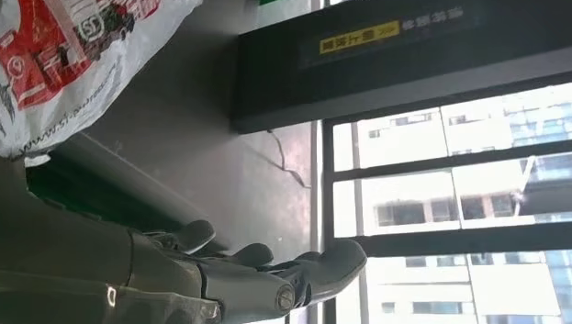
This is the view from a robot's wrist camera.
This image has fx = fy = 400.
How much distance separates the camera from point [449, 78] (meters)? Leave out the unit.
0.353
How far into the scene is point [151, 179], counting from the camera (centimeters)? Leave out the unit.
30.1
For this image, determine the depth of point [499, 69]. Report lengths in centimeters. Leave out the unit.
34.0
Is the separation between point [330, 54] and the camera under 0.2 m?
no
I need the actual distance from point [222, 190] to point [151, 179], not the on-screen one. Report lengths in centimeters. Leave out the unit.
10.4
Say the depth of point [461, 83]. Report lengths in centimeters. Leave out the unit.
35.5
